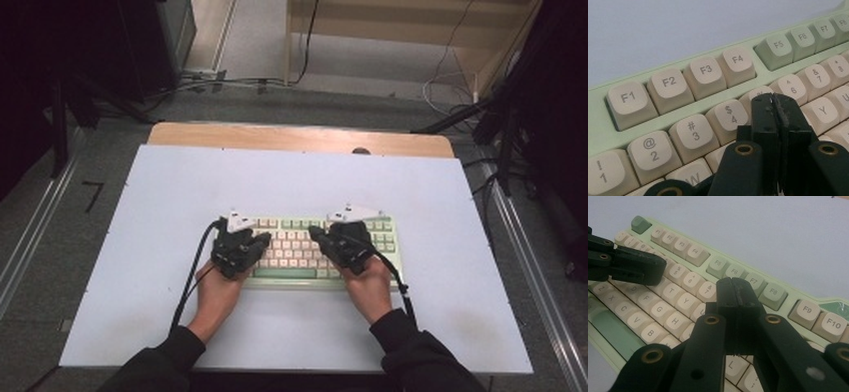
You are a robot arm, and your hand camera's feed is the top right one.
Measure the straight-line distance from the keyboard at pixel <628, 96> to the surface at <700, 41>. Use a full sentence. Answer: Between the keyboard at pixel <628, 96> and the surface at <700, 41>, the distance is 9.4 centimetres.
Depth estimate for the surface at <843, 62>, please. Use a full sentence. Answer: The photo places the surface at <843, 62> at a depth of 13.3 centimetres.
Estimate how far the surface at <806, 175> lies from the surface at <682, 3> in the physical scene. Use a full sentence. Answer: The surface at <682, 3> and the surface at <806, 175> are 18.6 centimetres apart.
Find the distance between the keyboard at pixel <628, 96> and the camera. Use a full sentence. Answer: The estimated depth of the keyboard at pixel <628, 96> from the camera is 10.6 centimetres.
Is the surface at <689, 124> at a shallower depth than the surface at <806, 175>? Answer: No.
